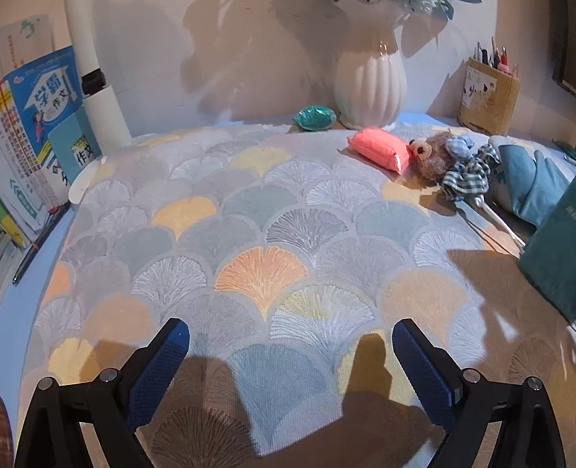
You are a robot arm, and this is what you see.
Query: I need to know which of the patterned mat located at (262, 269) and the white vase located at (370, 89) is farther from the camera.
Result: the white vase
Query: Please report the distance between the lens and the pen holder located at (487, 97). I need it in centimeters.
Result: 25.8 cm
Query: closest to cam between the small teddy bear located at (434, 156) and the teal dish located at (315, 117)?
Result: the small teddy bear
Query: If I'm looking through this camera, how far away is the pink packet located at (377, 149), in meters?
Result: 0.217 m
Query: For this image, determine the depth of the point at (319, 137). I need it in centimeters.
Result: 26.8 cm
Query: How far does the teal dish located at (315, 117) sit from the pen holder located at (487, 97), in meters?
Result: 0.276 m
